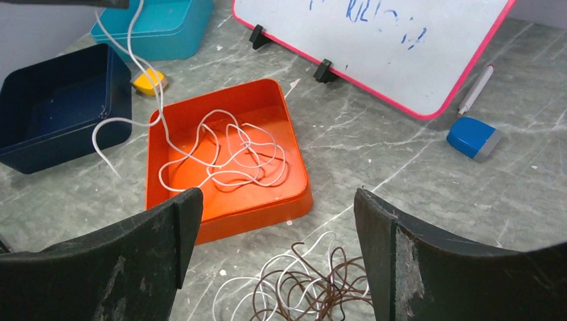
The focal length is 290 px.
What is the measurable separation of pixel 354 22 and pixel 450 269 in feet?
1.28

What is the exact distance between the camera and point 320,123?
0.42m

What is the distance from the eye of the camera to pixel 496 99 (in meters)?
0.40

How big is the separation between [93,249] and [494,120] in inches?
17.86

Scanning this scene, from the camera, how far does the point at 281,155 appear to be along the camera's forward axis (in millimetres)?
396

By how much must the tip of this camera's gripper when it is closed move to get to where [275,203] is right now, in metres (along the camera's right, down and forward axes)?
(-0.009, 0.028, 0.158)

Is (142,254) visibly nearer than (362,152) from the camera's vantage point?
Yes

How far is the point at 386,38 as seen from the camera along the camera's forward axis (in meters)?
0.36

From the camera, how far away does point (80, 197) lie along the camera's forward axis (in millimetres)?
411

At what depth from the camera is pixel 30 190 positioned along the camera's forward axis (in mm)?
430

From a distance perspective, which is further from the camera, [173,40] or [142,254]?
[173,40]

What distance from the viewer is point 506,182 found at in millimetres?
338

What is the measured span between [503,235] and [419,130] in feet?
0.51

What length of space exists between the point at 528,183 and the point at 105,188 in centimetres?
54.7

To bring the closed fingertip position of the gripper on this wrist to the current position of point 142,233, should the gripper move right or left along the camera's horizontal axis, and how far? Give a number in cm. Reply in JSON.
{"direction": "left", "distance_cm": 4.0}

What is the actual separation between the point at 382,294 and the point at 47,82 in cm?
66.1

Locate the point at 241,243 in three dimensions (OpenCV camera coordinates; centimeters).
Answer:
(-5.6, 10.0, 34.5)

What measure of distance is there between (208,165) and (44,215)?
24.4 cm

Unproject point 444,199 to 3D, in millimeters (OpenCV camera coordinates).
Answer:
(182, 47, 338)

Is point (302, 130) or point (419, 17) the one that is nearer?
point (419, 17)

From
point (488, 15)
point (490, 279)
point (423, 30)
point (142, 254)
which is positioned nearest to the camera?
point (490, 279)

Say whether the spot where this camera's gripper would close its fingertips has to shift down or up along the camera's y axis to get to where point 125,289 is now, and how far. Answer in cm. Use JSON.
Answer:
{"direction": "down", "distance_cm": 1.7}

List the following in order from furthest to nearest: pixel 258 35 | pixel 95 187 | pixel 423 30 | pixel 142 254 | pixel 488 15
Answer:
pixel 258 35, pixel 95 187, pixel 423 30, pixel 488 15, pixel 142 254

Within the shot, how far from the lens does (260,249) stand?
1.108 feet

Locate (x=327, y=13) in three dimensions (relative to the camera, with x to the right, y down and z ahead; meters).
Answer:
(0.056, -0.208, 0.411)

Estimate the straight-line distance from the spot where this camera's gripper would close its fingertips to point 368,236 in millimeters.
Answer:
50

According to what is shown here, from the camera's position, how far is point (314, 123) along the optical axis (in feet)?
1.38
